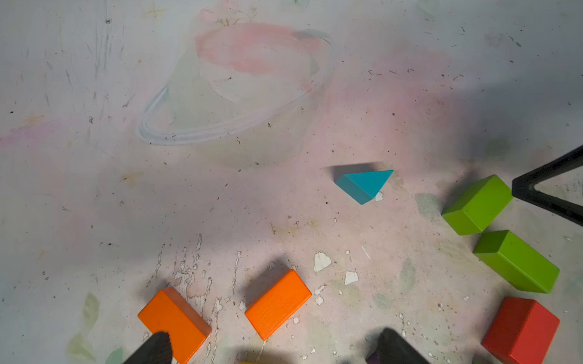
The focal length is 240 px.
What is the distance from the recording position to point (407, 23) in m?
0.358

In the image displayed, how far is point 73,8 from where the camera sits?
309mm

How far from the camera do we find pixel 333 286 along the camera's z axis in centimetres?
25.4

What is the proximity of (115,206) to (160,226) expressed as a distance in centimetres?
5.4

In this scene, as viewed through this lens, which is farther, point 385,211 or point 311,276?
point 385,211

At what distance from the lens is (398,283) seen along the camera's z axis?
263 mm

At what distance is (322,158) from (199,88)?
0.564 feet

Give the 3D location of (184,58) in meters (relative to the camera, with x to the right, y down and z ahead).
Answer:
(-0.138, -0.148, 0.306)

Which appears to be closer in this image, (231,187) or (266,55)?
(231,187)

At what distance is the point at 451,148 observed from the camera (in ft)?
1.029

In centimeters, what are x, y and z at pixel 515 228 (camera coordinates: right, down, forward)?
(25.9, 5.1, 29.7)

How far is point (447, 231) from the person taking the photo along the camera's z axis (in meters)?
0.285

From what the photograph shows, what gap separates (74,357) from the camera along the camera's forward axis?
20.7 centimetres

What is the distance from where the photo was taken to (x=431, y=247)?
0.278 metres

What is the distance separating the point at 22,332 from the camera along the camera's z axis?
0.207m

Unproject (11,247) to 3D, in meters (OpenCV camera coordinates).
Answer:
(-0.289, 0.062, 0.225)

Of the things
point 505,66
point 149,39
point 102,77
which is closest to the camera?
point 102,77

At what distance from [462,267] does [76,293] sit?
408mm

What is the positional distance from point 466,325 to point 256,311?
0.224m

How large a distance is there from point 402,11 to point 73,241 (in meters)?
0.494

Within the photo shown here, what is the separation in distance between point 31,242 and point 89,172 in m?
0.085

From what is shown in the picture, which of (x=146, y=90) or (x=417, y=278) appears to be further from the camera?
(x=146, y=90)

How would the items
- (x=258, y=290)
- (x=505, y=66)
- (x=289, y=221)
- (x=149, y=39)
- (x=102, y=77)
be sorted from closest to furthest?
(x=258, y=290), (x=289, y=221), (x=102, y=77), (x=149, y=39), (x=505, y=66)
